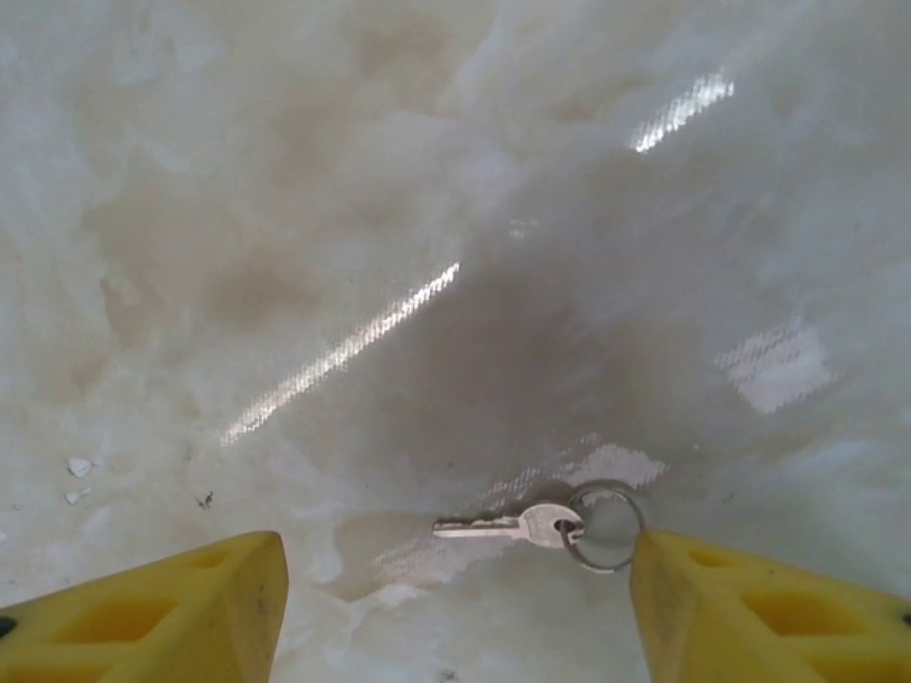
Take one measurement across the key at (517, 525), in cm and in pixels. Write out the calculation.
Actual size ≈ 3.9 cm
Edges: (434, 525), (582, 525)
Size in the image = 582 − 434 = 148 px
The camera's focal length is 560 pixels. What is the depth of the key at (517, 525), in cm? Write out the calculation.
Distance = focal length × actual size / size in the image = 560 × 3.9 / 148 = 14.8 cm
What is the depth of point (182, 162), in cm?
14.0
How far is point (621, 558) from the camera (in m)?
0.142
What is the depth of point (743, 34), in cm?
11.0
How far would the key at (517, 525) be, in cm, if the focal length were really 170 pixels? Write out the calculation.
Distance = focal length × actual size / size in the image = 170 × 3.9 / 148 = 4.5 cm
